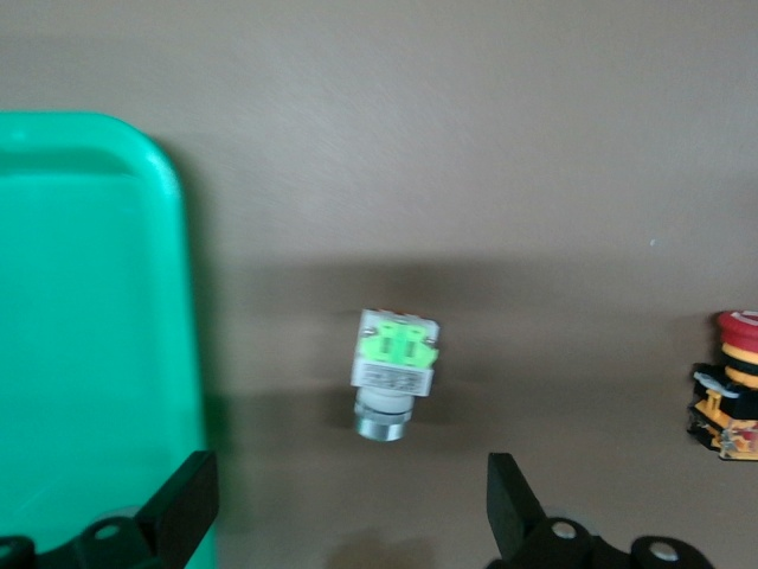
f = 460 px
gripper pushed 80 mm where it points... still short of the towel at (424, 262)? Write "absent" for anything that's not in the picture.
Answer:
absent
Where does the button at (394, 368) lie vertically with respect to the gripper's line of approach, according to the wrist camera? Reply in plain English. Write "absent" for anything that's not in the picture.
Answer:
Moving 18 mm up aligns it.
